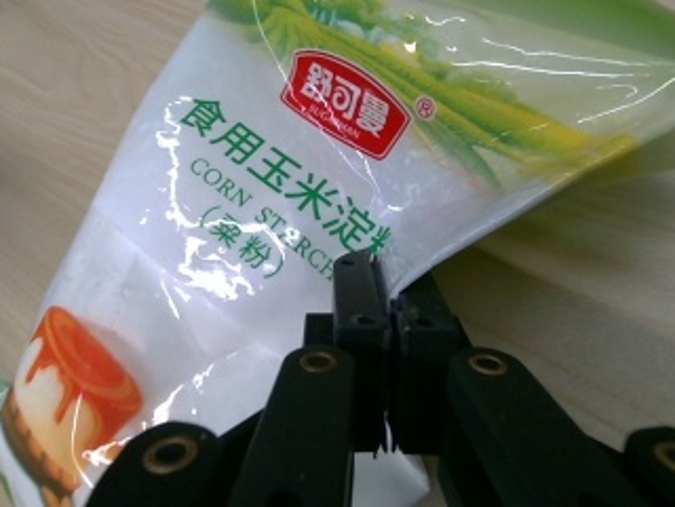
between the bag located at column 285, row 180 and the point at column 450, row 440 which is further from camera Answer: the bag located at column 285, row 180
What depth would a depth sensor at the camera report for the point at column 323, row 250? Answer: 96 mm
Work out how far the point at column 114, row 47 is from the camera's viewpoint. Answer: 216 mm
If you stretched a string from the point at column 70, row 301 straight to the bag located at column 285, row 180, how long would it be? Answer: 51 mm
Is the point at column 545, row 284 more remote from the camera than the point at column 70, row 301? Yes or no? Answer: yes
